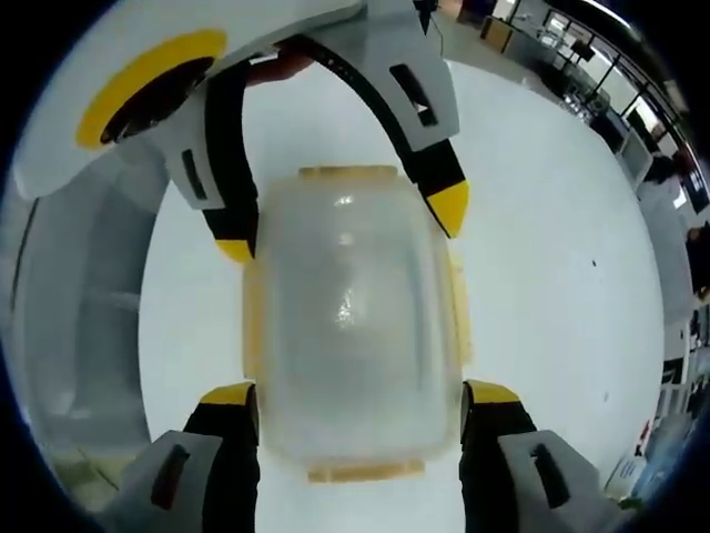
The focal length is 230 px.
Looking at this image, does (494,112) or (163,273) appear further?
(494,112)

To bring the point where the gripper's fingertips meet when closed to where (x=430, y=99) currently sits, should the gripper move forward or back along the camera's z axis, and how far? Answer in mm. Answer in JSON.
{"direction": "back", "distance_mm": 67}

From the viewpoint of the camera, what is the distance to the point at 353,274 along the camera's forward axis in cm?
17.5

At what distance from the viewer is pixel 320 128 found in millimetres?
236

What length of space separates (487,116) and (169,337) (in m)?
0.51

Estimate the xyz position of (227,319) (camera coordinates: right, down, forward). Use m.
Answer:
(-0.110, 0.039, 0.174)

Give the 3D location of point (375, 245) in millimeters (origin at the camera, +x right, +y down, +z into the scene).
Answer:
(13, -21, 181)

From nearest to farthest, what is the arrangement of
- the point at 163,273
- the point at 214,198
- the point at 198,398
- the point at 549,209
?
the point at 214,198 → the point at 198,398 → the point at 163,273 → the point at 549,209

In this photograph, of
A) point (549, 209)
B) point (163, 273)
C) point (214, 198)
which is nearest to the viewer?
point (214, 198)

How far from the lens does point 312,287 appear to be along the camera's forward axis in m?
0.17

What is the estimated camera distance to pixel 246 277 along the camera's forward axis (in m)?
0.18

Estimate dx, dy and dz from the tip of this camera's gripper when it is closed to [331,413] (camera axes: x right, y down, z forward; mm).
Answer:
(-32, 52, 28)

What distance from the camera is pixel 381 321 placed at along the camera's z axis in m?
0.17

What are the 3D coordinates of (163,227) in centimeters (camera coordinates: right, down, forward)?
(-22.1, -5.2, 19.5)

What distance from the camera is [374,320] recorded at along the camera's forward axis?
0.17 meters

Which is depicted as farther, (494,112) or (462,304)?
(494,112)

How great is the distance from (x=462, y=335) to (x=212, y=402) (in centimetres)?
18.0

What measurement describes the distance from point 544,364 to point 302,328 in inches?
9.48

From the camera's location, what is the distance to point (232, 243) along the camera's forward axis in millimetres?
122

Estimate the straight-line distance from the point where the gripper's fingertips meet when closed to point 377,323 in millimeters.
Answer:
44

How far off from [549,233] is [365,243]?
0.771ft

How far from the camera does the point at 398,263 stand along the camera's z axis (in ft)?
0.58

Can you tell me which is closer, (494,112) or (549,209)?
(549,209)

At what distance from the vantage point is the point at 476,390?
8.6cm

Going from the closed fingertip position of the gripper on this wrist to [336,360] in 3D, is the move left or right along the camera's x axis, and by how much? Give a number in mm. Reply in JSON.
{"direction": "left", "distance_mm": 27}

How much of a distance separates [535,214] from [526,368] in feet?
0.59

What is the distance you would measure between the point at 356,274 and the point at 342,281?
1.2cm
